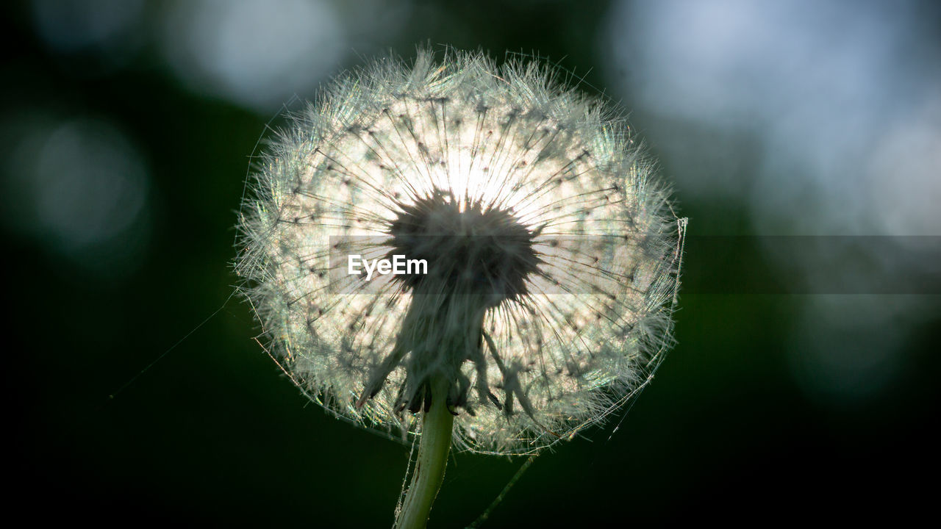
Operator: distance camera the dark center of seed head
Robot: 7.9 cm or so.
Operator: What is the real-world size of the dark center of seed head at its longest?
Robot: Maybe 1.5 cm.
